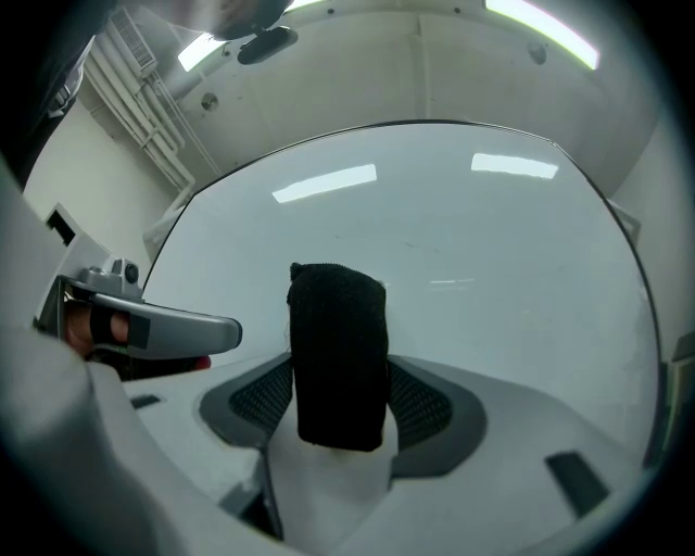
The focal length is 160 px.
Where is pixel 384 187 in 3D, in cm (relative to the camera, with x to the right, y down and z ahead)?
(5.7, -12.3, 20.8)

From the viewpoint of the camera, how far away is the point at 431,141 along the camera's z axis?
24.1cm

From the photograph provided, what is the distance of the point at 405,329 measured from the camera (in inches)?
5.06

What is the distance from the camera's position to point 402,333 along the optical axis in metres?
0.13

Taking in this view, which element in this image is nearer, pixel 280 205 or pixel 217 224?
pixel 280 205

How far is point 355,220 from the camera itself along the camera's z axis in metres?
0.19

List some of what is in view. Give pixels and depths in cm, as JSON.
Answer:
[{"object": "eraser", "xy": [339, 346], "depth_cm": 8.7}]

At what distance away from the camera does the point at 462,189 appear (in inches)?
6.95

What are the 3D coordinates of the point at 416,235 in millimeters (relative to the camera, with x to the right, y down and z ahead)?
(78, -44, 164)

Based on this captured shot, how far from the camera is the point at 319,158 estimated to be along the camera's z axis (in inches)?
11.54

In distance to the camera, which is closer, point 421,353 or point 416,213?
point 421,353

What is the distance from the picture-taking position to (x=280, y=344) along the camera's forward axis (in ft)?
0.49

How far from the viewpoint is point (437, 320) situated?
12.5cm

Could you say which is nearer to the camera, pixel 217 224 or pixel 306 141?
pixel 217 224

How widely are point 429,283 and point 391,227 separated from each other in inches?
2.99

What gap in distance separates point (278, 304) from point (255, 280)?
0.05m

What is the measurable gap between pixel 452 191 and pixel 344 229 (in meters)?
0.15

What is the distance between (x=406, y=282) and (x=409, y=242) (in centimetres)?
4.6
